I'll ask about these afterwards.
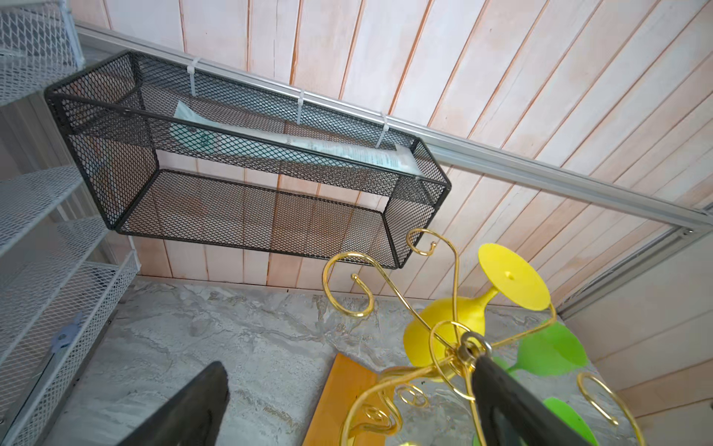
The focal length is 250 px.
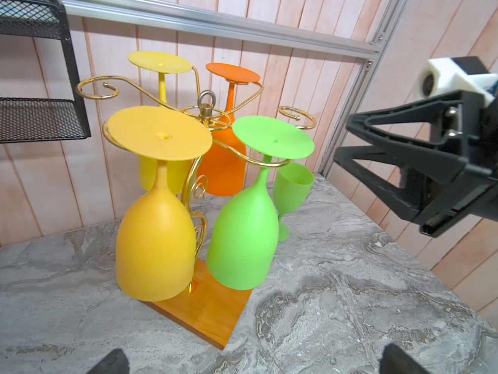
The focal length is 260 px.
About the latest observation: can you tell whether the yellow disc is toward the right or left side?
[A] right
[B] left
[B] left
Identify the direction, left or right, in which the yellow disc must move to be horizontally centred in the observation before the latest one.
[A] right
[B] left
[B] left
